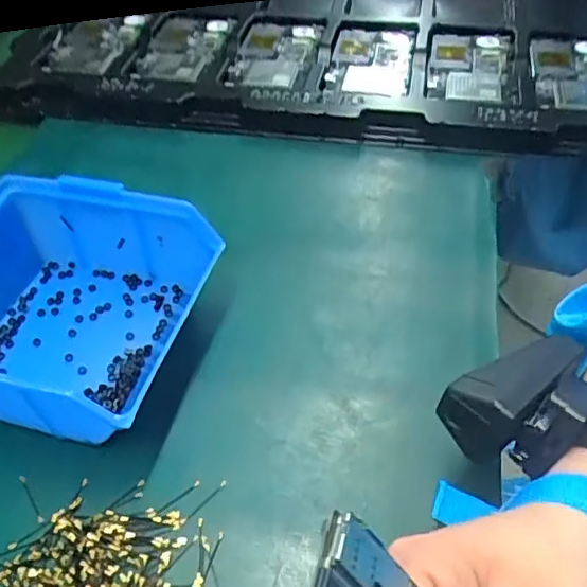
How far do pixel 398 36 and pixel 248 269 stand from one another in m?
0.305

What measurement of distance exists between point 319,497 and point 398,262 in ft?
0.546

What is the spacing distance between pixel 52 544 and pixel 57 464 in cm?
3.9

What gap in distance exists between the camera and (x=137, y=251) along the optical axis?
35.4 centimetres

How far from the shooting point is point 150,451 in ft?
0.973

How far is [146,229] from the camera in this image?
0.340 meters

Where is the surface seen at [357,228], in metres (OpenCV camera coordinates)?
(0.043, -0.044, 0.409)

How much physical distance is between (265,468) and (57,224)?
7.52 inches

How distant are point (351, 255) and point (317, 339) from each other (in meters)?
0.069

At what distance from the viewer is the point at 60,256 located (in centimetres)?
38.3

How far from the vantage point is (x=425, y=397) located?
0.313m

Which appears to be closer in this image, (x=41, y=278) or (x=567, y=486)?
(x=567, y=486)

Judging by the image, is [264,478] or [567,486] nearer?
[567,486]

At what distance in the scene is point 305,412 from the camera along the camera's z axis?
315 millimetres

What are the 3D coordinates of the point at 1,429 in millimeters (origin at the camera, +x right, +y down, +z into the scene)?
(-150, 70, 309)

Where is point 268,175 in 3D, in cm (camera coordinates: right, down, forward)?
(-1.8, -8.4, 43.1)

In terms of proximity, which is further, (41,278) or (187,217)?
(41,278)

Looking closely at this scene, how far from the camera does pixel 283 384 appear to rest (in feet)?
1.089

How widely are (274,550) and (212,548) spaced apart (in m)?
0.028

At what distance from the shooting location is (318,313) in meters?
0.363

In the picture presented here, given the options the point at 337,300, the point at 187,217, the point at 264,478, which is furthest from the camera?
the point at 337,300

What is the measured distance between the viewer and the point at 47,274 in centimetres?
37.8

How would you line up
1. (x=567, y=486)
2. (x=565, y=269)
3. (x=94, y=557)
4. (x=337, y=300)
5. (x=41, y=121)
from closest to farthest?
(x=567, y=486)
(x=94, y=557)
(x=337, y=300)
(x=41, y=121)
(x=565, y=269)
